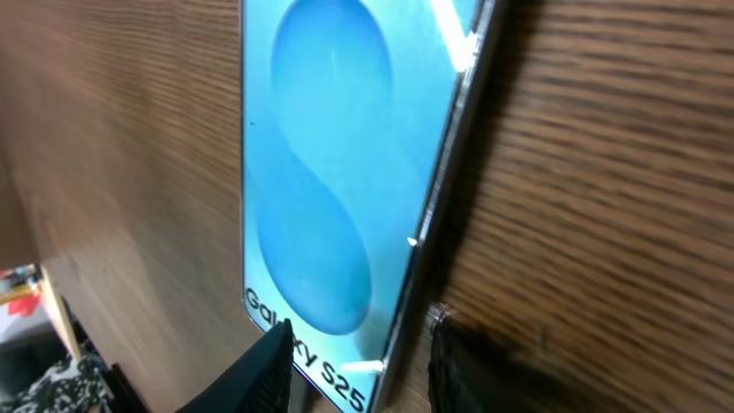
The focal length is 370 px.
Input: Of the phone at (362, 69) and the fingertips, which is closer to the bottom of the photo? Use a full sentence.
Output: The fingertips are nearer the bottom of the photo than the phone at (362, 69).
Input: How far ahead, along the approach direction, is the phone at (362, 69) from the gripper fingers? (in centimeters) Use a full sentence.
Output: Measured along the approach axis, the fingertips are short of the phone at (362, 69) by 0.8 cm.
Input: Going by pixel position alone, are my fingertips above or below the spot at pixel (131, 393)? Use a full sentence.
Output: In the frame, the fingertips are above the spot at pixel (131, 393).
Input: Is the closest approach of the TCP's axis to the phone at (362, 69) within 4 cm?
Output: Nope
